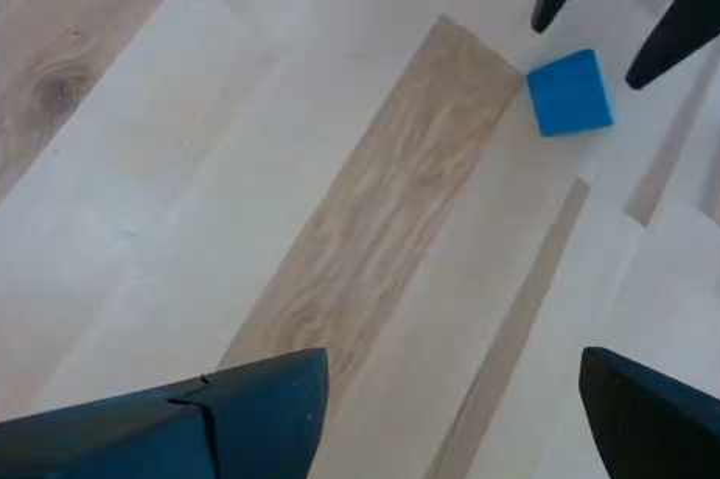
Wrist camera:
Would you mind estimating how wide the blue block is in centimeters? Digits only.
3.1
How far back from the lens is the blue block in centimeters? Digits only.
22.1
